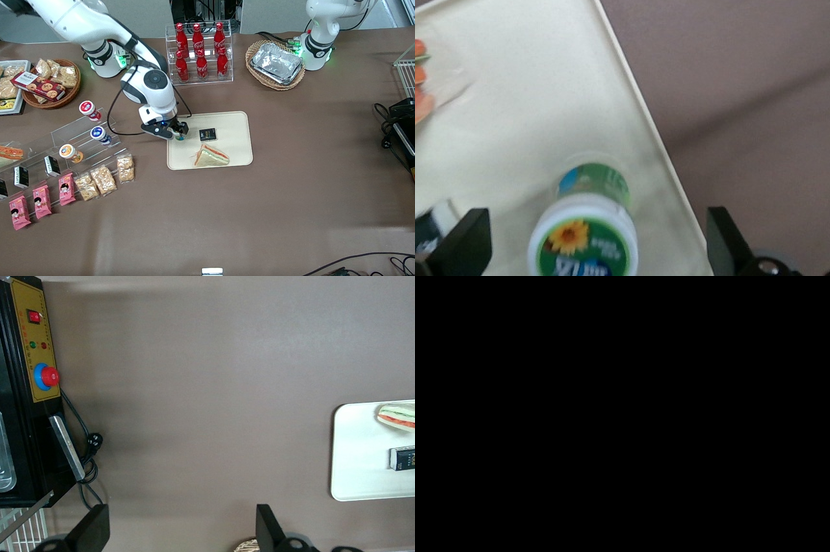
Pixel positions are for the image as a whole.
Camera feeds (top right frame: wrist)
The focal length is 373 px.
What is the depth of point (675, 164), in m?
0.262
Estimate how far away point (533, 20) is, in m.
0.251
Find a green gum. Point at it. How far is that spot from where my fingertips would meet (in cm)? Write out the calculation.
Where the fingertips would meet: at (602, 211), depth ≈ 15.5 cm
Green gum: at (583, 253), depth ≈ 17.6 cm
Ahead = object depth - fingertip depth = 17.6 - 15.5 = 2.1 cm
Right of the fingertips ≈ -1.0 cm
Down from the fingertips ≈ 2.7 cm
Distance = sqrt(ahead^2 + right^2 + down^2) = sqrt(2.1^2 + (-1.0)^2 + 2.7^2) = 3.6 cm
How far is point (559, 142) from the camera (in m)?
0.258
